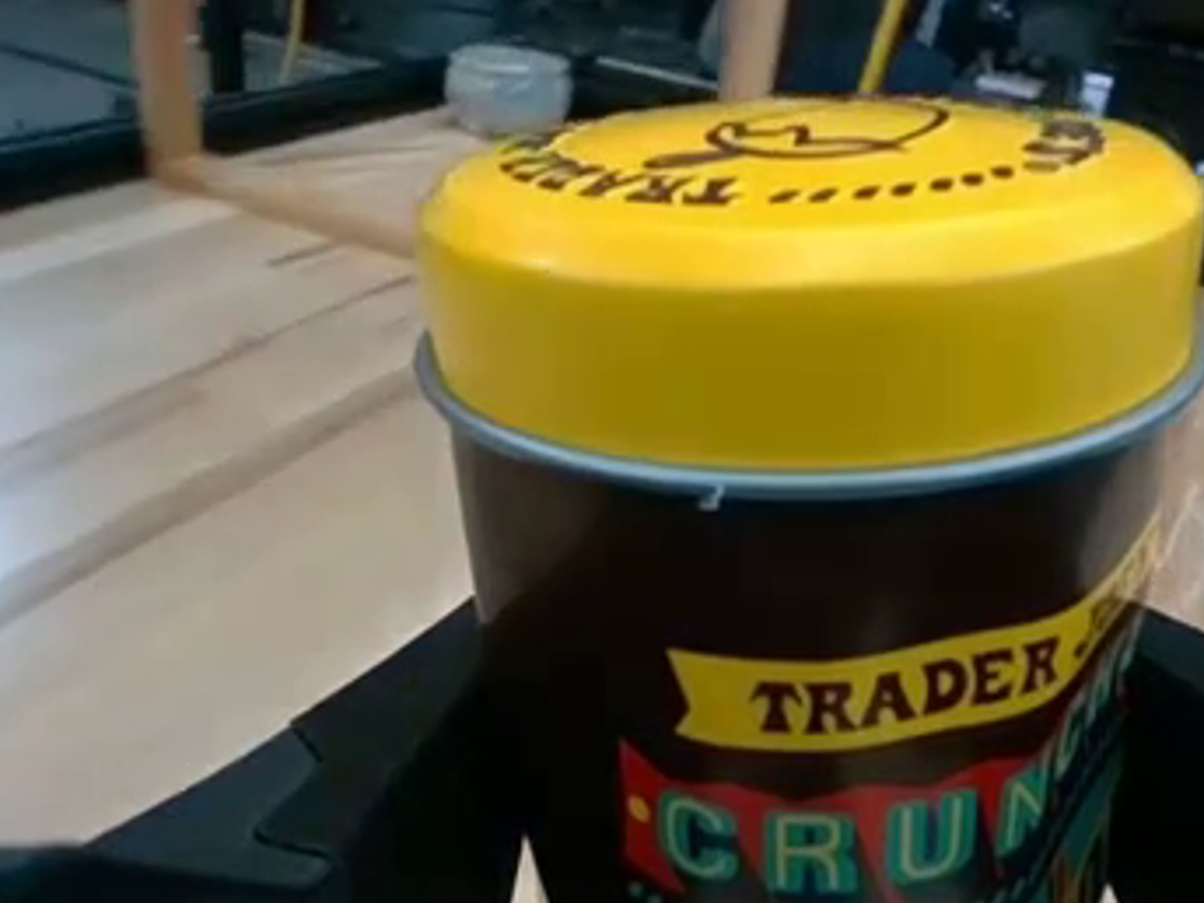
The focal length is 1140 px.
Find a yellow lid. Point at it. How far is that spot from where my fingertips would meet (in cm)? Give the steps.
Where the fingertips would meet: pixel (775, 649), depth ≈ 11.0 cm
Yellow lid: pixel (810, 229), depth ≈ 5.8 cm
Ahead = object depth - fingertip depth = 5.8 - 11.0 = -5.2 cm
Right of the fingertips ≈ -0.3 cm
Down from the fingertips ≈ -3.0 cm
Total distance = √(ahead² + right² + down²) = √((-5.2)² + (-0.3)² + (-3.0)²) = 6.0 cm
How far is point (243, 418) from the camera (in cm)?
32.0
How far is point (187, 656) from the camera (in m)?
0.232
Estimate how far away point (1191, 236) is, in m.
0.063
